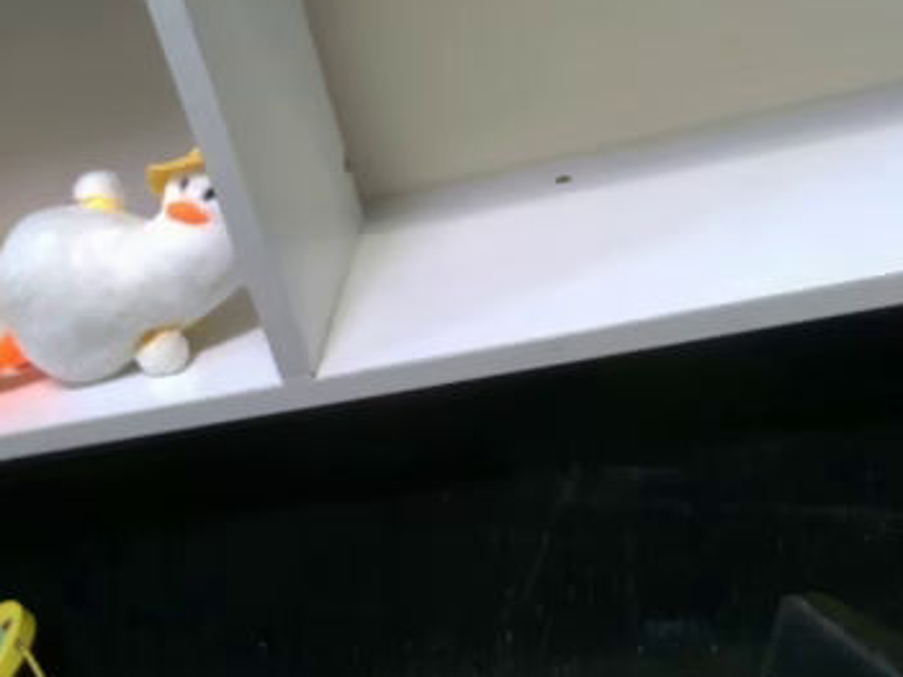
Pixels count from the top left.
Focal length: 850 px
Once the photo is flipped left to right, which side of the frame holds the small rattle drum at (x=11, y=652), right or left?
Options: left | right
right
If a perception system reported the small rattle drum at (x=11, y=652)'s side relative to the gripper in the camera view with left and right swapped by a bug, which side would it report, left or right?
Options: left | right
right
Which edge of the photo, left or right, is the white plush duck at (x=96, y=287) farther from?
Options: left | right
right
